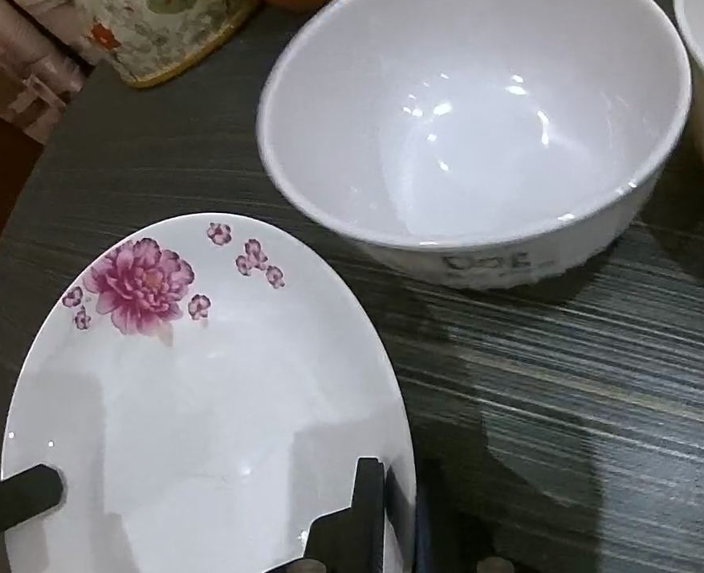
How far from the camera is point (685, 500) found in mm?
102

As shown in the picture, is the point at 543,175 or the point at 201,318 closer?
the point at 543,175

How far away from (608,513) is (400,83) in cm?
14.9

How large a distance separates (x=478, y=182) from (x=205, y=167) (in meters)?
0.138

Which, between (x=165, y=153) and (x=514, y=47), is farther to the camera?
(x=165, y=153)

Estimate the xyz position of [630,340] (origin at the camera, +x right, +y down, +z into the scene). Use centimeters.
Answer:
(8.0, 1.4, 12.6)

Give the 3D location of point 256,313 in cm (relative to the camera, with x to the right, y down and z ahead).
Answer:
(-3.2, 0.9, 16.6)

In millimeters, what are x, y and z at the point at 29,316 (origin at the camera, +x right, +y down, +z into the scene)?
(-201, 12, 260)

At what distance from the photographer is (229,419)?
161 millimetres

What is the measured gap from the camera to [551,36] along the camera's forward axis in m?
0.134

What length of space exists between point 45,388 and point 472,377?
0.173 meters

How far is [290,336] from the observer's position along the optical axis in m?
0.157

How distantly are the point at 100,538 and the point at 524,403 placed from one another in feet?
0.549

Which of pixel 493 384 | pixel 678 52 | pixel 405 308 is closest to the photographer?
pixel 678 52

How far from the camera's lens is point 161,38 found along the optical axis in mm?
261

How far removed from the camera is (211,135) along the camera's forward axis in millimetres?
242

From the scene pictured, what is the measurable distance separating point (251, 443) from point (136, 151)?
20.0 centimetres

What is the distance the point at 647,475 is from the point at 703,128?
0.314ft

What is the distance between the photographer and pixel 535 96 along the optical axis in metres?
0.152

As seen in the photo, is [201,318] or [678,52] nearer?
[678,52]

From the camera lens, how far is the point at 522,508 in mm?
120

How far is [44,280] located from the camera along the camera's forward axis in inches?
10.43

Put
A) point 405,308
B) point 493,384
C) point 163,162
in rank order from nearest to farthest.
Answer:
point 493,384 → point 405,308 → point 163,162
